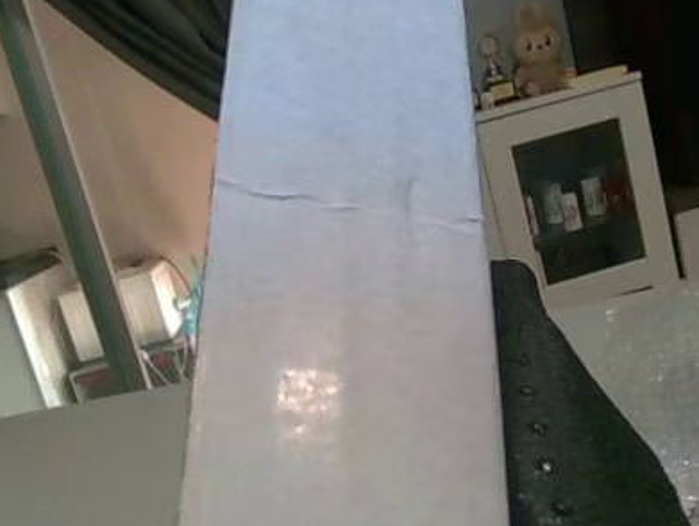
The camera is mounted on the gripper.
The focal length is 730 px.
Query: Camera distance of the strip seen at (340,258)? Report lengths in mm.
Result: About 60 mm from the camera.
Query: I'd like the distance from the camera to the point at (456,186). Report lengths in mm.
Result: 62 mm from the camera.
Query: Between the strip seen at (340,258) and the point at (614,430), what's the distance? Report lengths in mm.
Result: My estimate is 29 mm.
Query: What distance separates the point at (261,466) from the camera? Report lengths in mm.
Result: It's roughly 65 mm from the lens.
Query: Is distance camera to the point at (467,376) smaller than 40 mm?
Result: No
